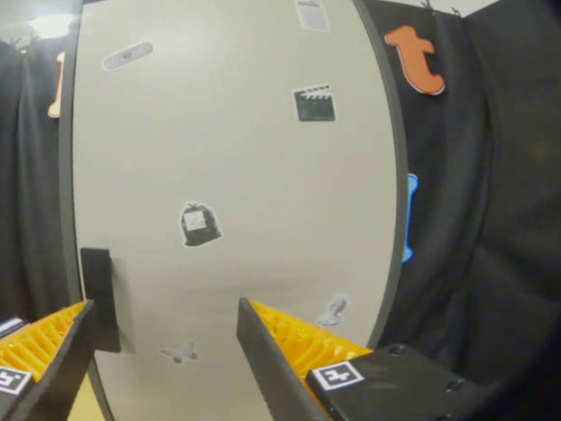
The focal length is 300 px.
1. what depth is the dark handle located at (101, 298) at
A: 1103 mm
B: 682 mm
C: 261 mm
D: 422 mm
C
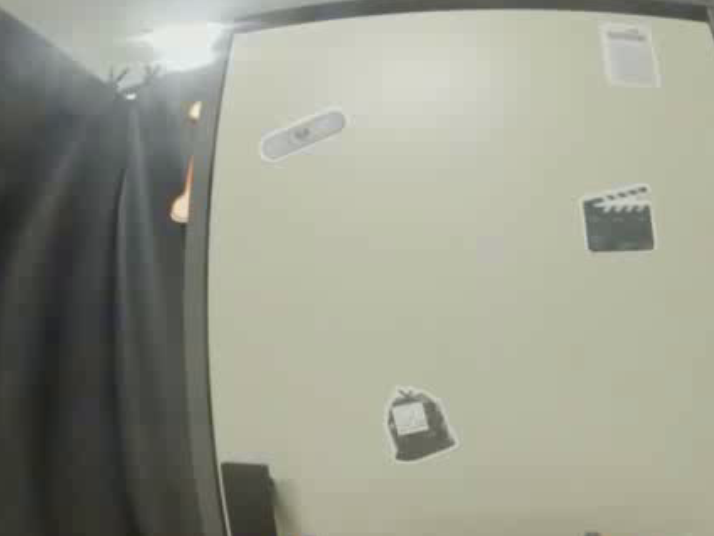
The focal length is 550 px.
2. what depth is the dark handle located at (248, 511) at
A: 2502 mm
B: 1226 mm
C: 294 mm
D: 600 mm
C
